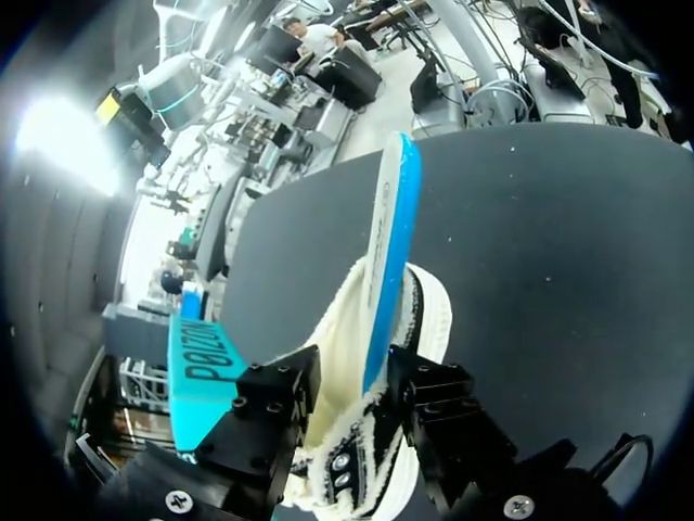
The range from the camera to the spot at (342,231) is 26.9 cm.
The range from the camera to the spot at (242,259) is 54.1 cm.
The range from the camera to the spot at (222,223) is 106.9 cm.
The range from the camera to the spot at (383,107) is 156.6 cm.
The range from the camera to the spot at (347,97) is 169.5 cm.
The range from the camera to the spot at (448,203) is 17.8 cm.
